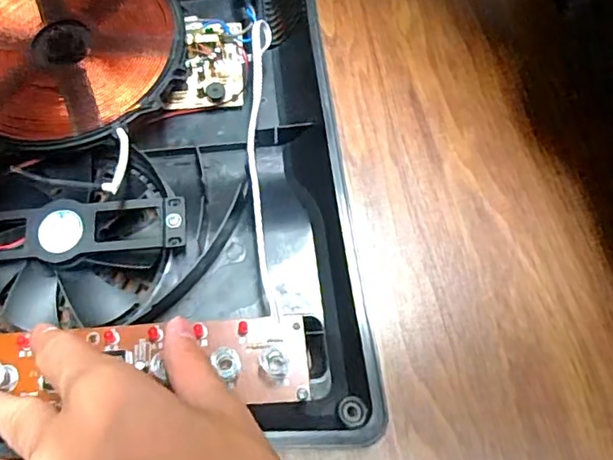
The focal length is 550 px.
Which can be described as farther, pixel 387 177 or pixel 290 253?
pixel 387 177

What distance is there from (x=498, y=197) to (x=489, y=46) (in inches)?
4.51

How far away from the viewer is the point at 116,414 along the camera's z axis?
0.181m

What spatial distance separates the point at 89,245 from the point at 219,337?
0.291ft

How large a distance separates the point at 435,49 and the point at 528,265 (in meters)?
0.160

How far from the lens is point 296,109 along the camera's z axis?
14.99 inches

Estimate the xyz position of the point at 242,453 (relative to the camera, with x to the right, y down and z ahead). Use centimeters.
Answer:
(-2.1, 6.9, 18.1)

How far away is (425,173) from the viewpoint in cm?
36.0

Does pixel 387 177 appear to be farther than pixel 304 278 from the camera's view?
Yes

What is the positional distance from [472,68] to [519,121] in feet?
0.164

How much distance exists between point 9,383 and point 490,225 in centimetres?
27.9

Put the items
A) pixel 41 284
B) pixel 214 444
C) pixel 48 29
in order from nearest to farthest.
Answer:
1. pixel 214 444
2. pixel 41 284
3. pixel 48 29

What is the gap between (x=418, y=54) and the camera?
0.395m

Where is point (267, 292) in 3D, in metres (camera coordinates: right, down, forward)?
(-0.022, 0.033, 0.303)

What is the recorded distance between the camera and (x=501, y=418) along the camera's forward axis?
0.316 metres

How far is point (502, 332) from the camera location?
13.01 inches

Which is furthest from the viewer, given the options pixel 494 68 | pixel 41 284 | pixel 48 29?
pixel 494 68

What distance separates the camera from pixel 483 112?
0.377 m

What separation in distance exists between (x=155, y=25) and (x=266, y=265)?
17.3 centimetres

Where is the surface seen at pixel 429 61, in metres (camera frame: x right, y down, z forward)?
(0.085, -0.119, 0.394)

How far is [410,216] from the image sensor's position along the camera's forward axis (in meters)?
0.350

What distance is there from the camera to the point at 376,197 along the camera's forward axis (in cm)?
35.4
